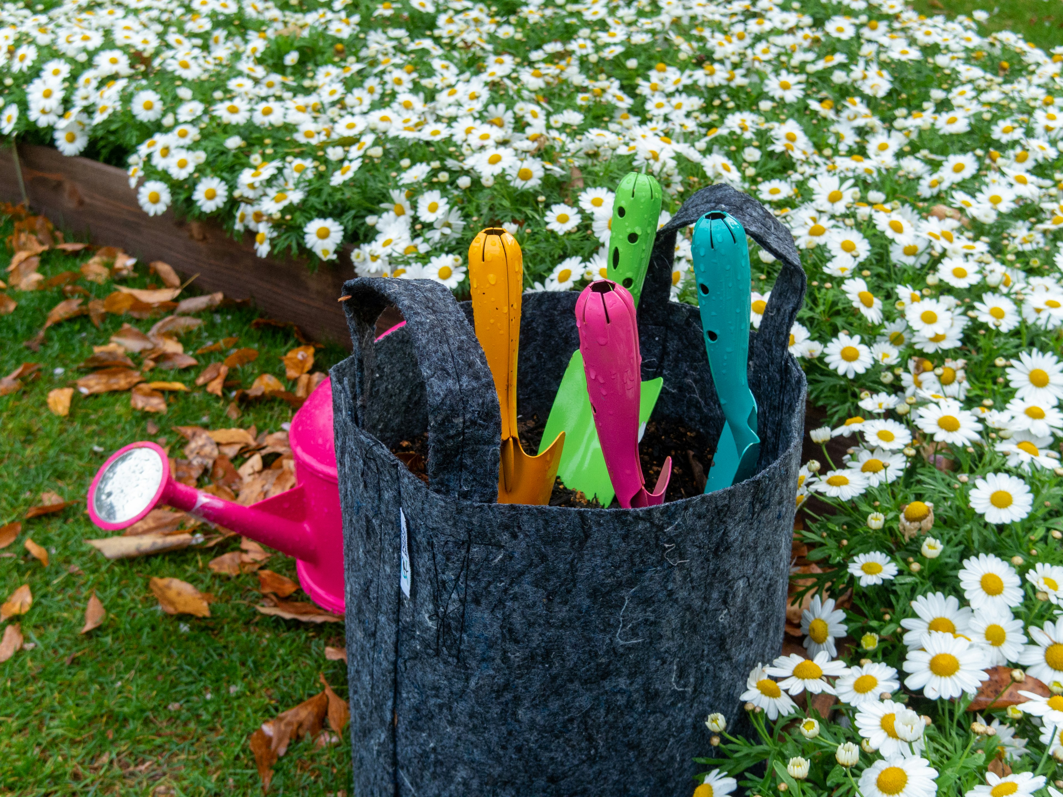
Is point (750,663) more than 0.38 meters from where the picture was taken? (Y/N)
Y
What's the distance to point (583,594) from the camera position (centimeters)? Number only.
79.5
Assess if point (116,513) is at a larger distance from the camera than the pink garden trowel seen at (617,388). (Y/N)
Y
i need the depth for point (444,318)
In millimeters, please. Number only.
782
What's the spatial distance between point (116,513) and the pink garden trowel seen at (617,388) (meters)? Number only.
0.601
